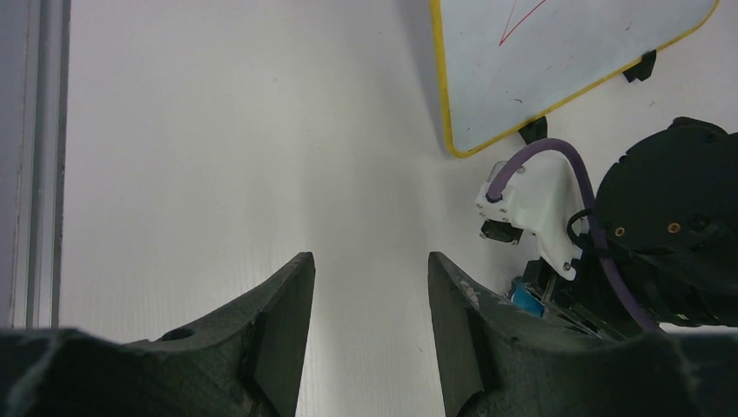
What's the camera depth reading for the metal rail at (39, 156), in millimetres? No need to be exact. Number only. 324
What's the camera depth reading for the surface at (162, 289), in millimetres? No need to be exact. Number only. 318
What's the camera depth reading for the surface at (261, 86), in millimetres? No need to be exact. Number only. 362
What's the camera depth reading for the surface at (546, 261), in millimetres? No need to be exact. Number only. 253
What's the camera depth reading for the surface at (304, 233), in millimetres? No need to be exact. Number only. 343
What's the camera depth reading for the surface at (421, 145), in millimetres? No need to be exact. Number only. 374
Say how far the surface at (421, 145) is from the metal rail at (39, 156). Report lengths in millimetres. No need to be exact. Number only. 342
Give me the range from the camera to the surface at (429, 247). Report lengths in millimetres. No need to be exact. Number only. 357
